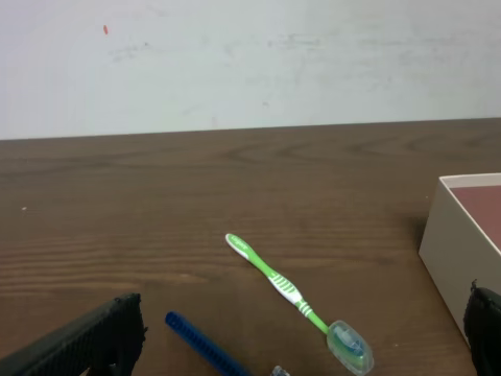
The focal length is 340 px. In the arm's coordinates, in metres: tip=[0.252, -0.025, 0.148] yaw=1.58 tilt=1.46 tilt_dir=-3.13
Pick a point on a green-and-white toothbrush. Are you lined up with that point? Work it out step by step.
Green-and-white toothbrush: pixel (348, 345)
Going straight down, the gripper lands: below the picture
Gap right in the picture ≈ 0.040 m
Gap up in the picture ≈ 0.079 m
Picture right, in the arm's axes = (cos(yaw), sin(yaw)) = (cos(1.58), sin(1.58)) = (-0.009, 1.000)
Picture up, in the arm's axes = (-sin(yaw), cos(yaw)) = (-1.000, -0.009)
Move = gap right × picture right + gap up × picture up = 0.040 × (-0.009, 1.000) + 0.079 × (-1.000, -0.009) = (-0.079, 0.039) m
Goal = tip + move = (0.252, -0.025) + (-0.079, 0.039) = (0.173, 0.014) m
Distance to move = √((-0.079)² + 0.039²) = 0.088 m
Lined up (within 0.02 m)? 0.088 ≥ 0.02, so no
